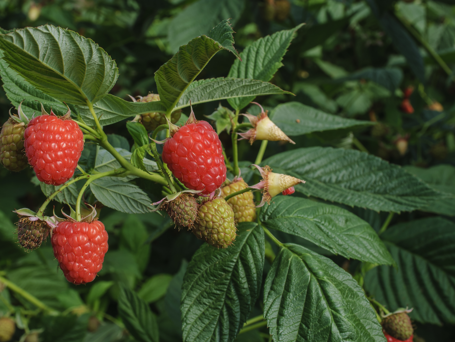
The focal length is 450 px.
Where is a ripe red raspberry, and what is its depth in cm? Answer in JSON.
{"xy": [53, 147], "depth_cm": 13.2}
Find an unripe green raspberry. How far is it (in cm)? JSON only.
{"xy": [12, 146], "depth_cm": 14.3}
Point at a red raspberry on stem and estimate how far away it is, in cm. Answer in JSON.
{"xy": [195, 156], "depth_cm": 13.8}
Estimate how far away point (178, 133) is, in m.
0.14
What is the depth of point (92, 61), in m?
0.14
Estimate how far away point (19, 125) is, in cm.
14.7
